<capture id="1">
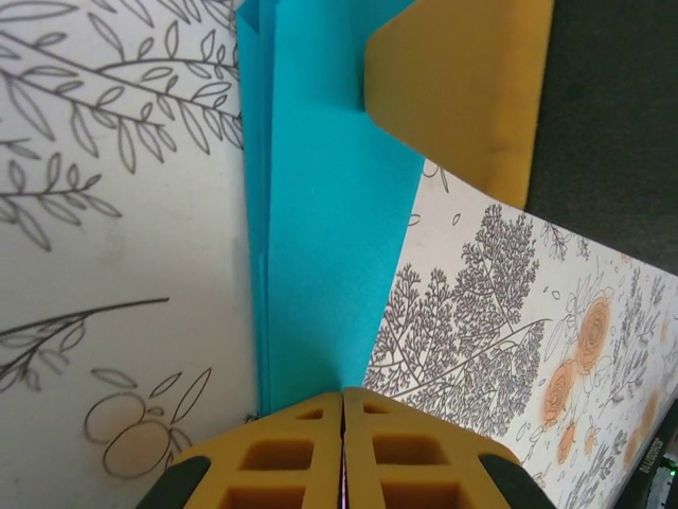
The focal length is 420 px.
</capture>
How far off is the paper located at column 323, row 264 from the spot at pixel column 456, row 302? 0.056 m
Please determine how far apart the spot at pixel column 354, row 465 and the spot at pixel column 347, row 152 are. 0.054 m
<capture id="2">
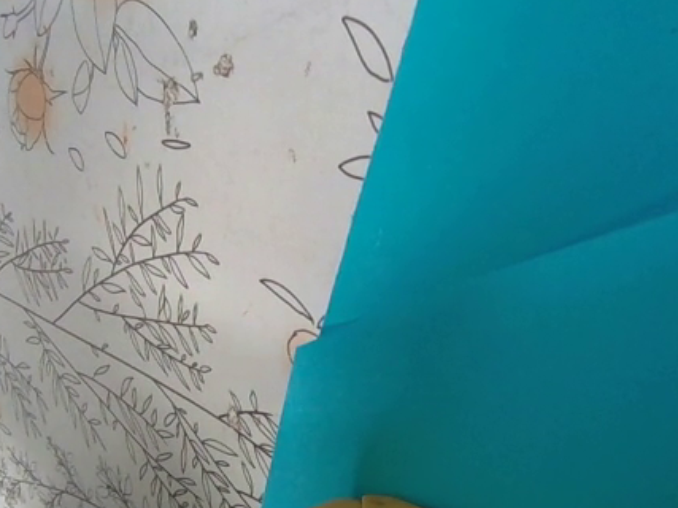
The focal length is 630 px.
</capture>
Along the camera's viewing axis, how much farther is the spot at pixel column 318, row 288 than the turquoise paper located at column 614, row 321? 0.030 m
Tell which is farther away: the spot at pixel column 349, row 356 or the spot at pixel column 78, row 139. the spot at pixel column 78, row 139
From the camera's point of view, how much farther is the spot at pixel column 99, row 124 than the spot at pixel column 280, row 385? 0.023 m
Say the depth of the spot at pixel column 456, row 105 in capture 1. 0.063 m
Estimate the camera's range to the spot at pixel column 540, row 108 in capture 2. 0.064 m
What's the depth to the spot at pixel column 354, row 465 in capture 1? 0.061 m
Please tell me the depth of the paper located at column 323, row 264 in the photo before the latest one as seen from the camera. 0.082 m
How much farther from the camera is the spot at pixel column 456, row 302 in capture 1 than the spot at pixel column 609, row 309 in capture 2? 0.060 m
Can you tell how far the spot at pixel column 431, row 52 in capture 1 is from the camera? 0.065 m
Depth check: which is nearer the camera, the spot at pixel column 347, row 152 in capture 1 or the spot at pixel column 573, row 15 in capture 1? the spot at pixel column 573, row 15 in capture 1
